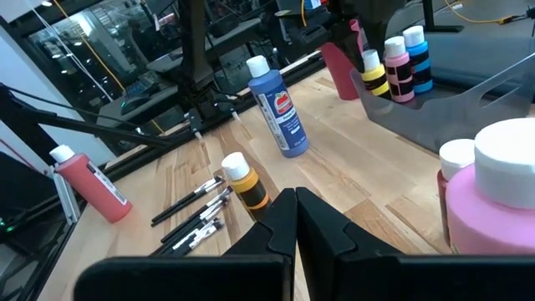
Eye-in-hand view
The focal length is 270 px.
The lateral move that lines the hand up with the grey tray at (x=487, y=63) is 28.2 centimetres right.
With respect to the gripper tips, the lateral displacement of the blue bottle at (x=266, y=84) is 2.2 centimetres left.
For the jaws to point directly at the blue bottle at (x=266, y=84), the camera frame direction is up.
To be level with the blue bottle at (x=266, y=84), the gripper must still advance 29.8 centimetres.
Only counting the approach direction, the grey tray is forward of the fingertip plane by 29.2 centimetres.
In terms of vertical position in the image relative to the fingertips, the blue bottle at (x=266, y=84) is further up.
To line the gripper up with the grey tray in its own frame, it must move 3.9 centimetres up.
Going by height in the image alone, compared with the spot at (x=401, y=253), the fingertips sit higher.
